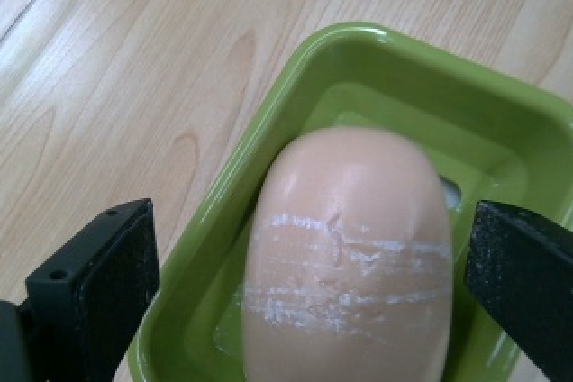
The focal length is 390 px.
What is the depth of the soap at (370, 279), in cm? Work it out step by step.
True span ~ 4.9 cm
Edge pixels: (244, 279), (451, 279)
Span in pixels = 451 - 244 = 207 px
Depth = focal length * true span / span in pixels = 390 * 4.9 / 207 = 9.2 cm
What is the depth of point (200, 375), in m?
0.12
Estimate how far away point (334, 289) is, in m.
0.09
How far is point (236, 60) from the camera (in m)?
0.16
